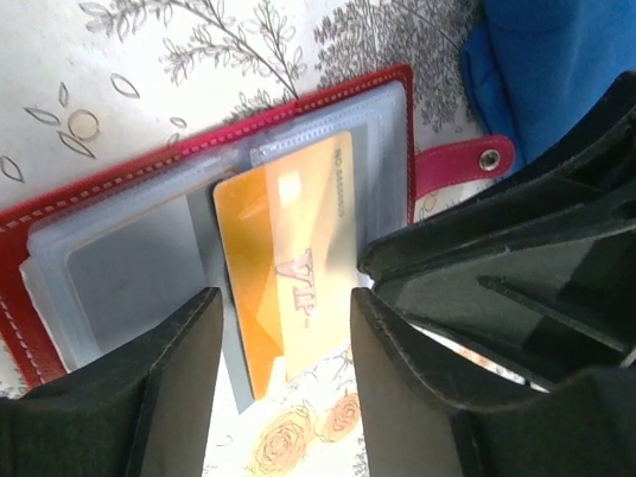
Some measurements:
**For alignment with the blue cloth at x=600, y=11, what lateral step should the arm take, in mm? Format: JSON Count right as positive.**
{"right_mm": 137}

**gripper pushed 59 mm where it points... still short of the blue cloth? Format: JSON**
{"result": true}

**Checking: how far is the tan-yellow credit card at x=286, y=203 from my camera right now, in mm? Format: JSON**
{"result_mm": 160}

